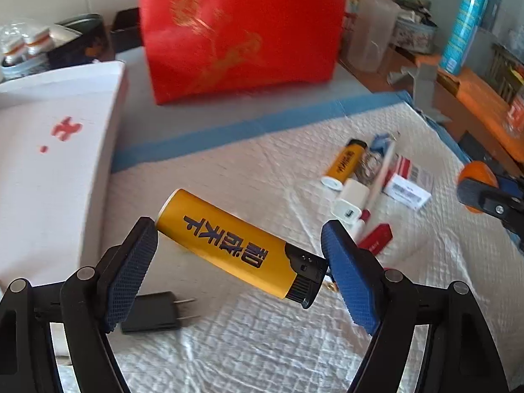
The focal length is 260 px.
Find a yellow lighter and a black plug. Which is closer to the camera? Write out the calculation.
Yellow lighter: at (242, 248), depth ≈ 10.3 cm
Black plug: at (158, 311), depth ≈ 14.8 cm
Depths: 10.3 < 14.8
Answer: yellow lighter
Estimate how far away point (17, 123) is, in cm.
25.1
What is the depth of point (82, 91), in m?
0.281
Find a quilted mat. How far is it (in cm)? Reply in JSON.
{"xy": [242, 347], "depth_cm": 14.9}
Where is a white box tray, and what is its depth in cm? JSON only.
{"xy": [32, 154], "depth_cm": 22.8}
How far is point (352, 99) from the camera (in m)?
0.348
